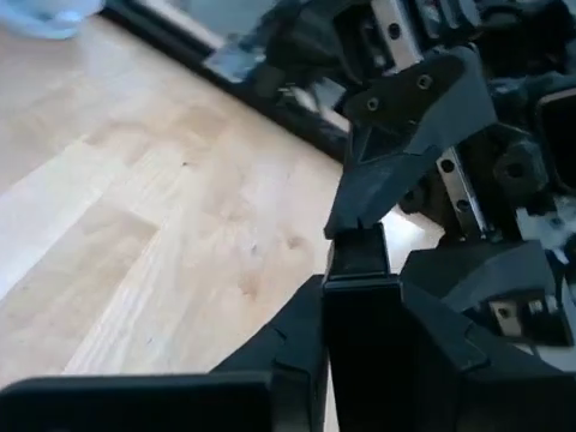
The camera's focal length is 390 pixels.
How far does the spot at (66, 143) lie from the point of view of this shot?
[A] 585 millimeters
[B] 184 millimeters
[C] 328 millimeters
[C]
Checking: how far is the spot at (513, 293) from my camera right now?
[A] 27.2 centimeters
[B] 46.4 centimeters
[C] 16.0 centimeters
[C]
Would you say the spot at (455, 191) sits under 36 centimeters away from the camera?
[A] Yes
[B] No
[A]
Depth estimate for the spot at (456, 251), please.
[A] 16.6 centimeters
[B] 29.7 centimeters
[A]
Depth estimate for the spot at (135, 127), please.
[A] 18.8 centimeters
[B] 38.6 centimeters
[B]
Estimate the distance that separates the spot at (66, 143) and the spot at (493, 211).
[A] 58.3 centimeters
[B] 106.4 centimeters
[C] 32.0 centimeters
[C]
